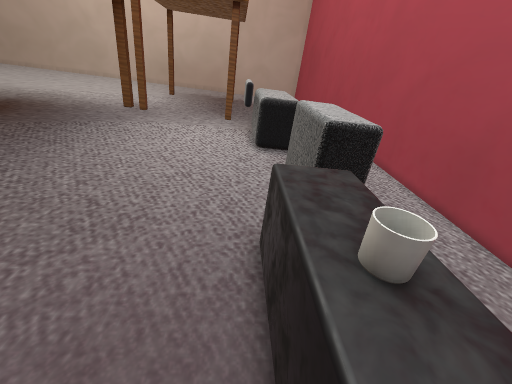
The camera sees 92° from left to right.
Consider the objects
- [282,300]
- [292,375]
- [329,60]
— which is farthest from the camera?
[329,60]

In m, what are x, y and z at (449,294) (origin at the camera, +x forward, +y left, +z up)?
(0.254, -0.198, -0.105)

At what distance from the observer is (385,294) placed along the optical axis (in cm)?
24.3

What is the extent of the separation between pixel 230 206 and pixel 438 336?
612 millimetres

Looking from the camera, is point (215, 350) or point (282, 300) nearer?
point (282, 300)

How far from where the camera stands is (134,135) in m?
1.251

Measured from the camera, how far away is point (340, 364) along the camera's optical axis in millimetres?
182

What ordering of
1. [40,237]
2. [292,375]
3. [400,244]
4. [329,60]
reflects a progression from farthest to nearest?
[329,60]
[40,237]
[292,375]
[400,244]

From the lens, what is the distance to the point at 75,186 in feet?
2.485

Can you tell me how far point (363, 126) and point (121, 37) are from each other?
5.522 ft

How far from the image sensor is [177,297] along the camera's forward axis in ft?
1.518

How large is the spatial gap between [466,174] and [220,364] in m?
0.932

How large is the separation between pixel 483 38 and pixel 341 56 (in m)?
1.238

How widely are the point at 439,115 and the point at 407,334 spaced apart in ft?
3.380

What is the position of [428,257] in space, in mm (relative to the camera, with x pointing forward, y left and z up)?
(305, -211, -80)

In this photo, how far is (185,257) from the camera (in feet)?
1.822

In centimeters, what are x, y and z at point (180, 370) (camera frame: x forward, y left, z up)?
(35.8, 10.8, -25.6)

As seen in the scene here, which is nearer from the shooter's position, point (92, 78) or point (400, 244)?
point (400, 244)

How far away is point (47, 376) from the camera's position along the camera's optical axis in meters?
0.331

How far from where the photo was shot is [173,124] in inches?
60.21

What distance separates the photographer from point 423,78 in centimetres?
105.3

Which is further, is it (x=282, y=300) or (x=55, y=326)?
(x=55, y=326)

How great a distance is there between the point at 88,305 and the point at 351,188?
50.6 cm
